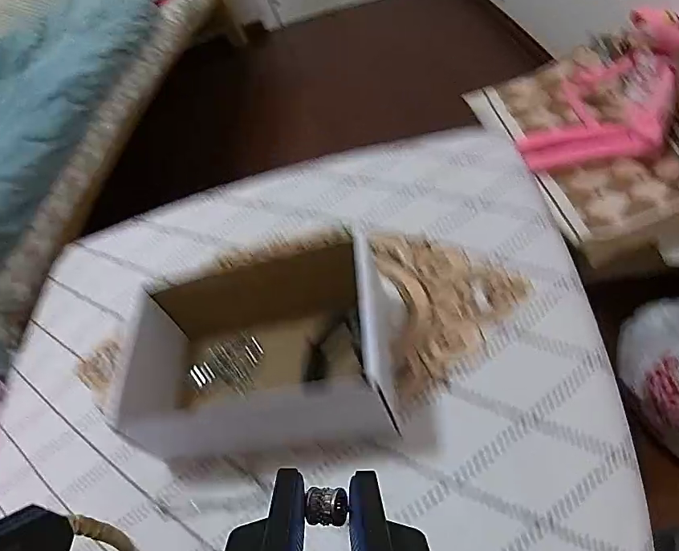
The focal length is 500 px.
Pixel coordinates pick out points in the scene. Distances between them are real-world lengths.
direct distance the point at (641, 265)–the point at (233, 146):
1.267 m.
farther one between the point at (656, 241) and the point at (233, 146):
The point at (233, 146).
the point at (416, 235) / the point at (6, 504) distance:
0.455 m.
